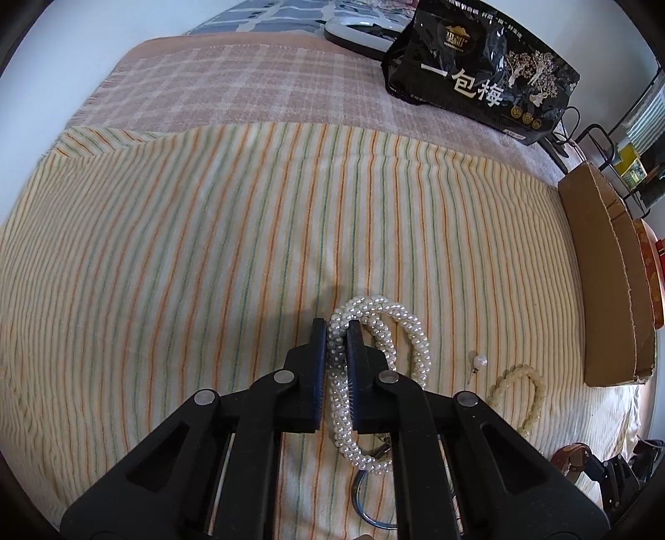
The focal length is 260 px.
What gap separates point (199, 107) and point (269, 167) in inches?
4.14

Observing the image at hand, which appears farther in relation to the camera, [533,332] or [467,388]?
[533,332]

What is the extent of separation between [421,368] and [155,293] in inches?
5.74

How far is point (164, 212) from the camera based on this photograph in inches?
5.07

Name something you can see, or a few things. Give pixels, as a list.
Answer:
- white pearl strand [415, 332]

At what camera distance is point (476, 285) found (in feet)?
0.483

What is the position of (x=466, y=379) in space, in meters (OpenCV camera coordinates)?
(0.077, 0.069, 0.124)

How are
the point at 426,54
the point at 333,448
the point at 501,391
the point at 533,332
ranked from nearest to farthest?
1. the point at 333,448
2. the point at 501,391
3. the point at 533,332
4. the point at 426,54

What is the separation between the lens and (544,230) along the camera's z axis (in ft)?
0.607

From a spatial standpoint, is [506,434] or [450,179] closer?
[506,434]

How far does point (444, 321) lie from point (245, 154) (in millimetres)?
164

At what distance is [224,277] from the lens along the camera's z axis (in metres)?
0.123

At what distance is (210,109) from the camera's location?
0.169 metres

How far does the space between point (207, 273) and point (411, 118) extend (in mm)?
218

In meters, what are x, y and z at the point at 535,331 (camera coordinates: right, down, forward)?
(0.151, 0.052, 0.143)

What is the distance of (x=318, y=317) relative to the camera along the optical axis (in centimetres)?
12.4

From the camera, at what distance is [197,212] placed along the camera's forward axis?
132mm

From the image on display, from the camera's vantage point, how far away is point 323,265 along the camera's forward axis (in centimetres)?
13.5
